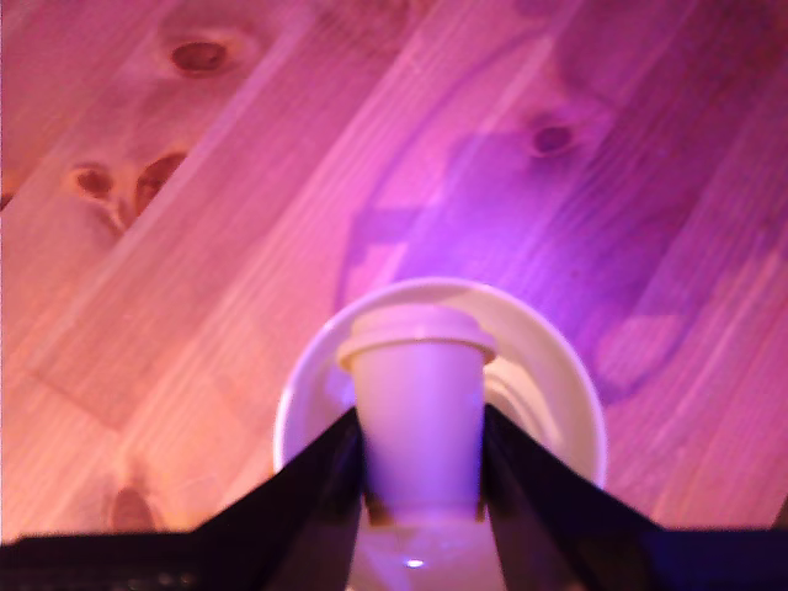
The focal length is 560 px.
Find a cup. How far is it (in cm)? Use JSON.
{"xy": [414, 357], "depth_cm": 11.4}
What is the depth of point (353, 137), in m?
0.234
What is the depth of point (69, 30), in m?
0.238
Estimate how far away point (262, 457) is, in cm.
21.3
